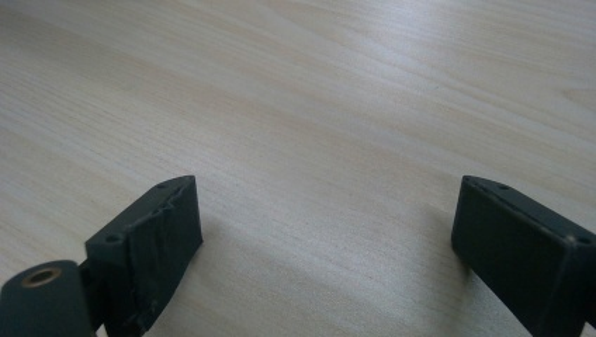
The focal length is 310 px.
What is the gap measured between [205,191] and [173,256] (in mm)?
46

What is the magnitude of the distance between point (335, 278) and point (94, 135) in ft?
0.381

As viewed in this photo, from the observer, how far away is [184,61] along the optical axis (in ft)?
0.491

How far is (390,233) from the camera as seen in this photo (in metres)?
0.110

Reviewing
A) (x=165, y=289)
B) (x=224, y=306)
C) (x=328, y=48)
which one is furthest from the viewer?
(x=328, y=48)

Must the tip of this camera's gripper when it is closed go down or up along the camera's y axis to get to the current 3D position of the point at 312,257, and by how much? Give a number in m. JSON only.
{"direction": "down", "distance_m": 0.025}

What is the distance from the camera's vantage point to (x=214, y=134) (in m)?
0.130

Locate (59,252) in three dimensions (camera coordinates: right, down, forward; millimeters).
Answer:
(-86, 30, 109)

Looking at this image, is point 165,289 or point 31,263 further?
point 31,263

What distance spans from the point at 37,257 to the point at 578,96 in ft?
0.753

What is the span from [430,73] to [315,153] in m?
0.070

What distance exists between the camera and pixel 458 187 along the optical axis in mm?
118

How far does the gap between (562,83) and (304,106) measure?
11.9 cm

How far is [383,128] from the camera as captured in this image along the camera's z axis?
0.130m

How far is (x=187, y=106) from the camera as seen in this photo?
5.41 inches

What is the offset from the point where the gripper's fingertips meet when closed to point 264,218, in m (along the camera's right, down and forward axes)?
(-0.021, 0.012, 0.001)

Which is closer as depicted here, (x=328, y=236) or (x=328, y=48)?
(x=328, y=236)

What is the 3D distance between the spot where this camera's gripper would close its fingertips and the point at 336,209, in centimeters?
1.1

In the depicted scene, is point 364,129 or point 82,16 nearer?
point 364,129

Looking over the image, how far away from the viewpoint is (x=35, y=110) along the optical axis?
13.8cm

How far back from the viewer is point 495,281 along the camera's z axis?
7.5 cm

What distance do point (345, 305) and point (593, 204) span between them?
101 mm

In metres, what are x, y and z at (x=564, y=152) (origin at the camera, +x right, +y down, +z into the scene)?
(0.108, -0.006, 0.123)

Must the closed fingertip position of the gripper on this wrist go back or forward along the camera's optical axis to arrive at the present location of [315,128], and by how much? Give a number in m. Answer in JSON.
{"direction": "forward", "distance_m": 0.018}

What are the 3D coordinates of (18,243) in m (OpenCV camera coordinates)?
(-0.102, 0.028, 0.111)

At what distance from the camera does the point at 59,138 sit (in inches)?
5.16

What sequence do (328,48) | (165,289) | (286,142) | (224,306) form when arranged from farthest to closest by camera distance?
(328,48) → (286,142) → (224,306) → (165,289)
